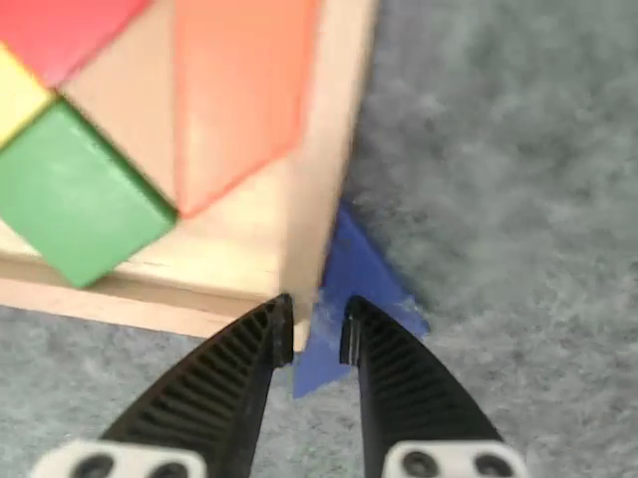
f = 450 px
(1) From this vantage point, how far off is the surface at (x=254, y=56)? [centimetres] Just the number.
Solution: 9.4
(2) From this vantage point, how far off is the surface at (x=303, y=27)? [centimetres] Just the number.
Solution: 9.1
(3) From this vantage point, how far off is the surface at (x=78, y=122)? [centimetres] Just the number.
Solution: 10.2
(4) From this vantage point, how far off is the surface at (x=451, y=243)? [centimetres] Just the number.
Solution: 12.2
